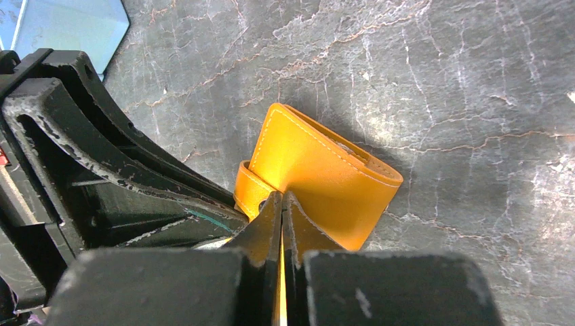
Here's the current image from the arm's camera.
1. Let me know the depth of the surface at (x=369, y=213).
about 12.8 cm
2. Camera distance of the surface at (x=49, y=204)?
about 10.8 cm
3. Now find how far the surface at (x=343, y=119) is from the surface at (x=462, y=208).
about 6.5 cm
4. Say the depth of the surface at (x=462, y=208).
about 11.9 cm
5. From the viewpoint of this shot, is the surface at (x=72, y=19) under 10 cm away? Return a boolean.
false
6. At what distance from the camera does the surface at (x=464, y=87) appear?
about 11.3 cm
